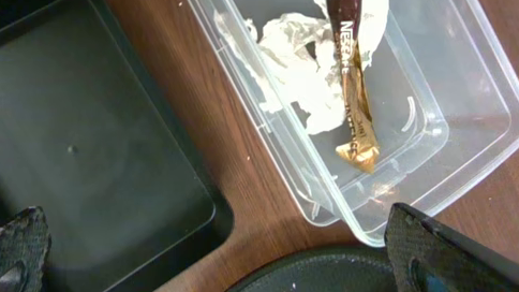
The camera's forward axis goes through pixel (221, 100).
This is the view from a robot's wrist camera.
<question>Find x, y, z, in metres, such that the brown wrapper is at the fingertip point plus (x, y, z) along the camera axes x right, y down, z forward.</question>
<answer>(0.136, 0.016, 0.243)</answer>
